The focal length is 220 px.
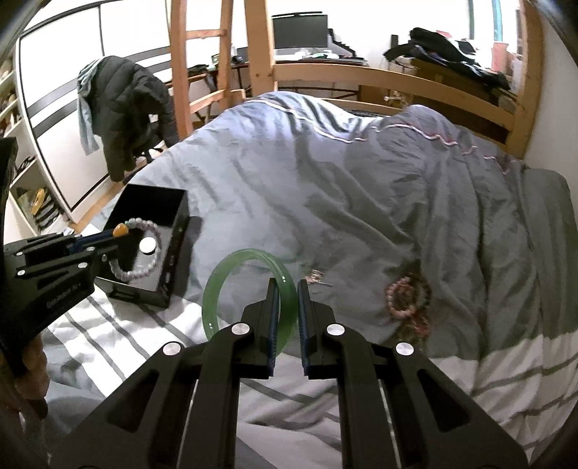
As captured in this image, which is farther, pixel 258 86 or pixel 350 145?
pixel 258 86

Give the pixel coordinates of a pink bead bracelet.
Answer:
(408, 292)

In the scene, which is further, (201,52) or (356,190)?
(201,52)

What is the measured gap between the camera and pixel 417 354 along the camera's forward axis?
2.29 inches

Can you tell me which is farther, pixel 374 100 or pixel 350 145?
pixel 374 100

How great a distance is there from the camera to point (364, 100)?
1447 mm

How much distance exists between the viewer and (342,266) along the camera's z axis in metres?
0.295

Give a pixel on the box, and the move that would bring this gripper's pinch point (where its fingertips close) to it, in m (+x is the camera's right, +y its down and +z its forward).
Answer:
(173, 231), offset (-0.162, -0.039, 0.154)

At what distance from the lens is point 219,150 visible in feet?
1.436

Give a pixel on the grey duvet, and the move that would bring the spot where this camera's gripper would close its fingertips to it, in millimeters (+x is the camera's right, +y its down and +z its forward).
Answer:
[361, 198], offset (115, -92, 214)

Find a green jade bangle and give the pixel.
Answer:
(217, 289)

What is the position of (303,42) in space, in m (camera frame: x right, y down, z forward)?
(0.118, -1.553, 1.325)

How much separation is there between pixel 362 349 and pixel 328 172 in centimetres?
36.4

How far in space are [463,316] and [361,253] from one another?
16.6 cm

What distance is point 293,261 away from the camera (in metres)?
0.307

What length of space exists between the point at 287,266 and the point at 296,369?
139 millimetres

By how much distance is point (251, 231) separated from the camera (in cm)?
33.7

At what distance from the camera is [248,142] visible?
463mm

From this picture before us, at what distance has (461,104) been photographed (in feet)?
1.747

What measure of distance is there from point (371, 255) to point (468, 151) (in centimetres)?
45.2

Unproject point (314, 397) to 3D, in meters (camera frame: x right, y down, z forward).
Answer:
(0.025, 0.164, 0.178)
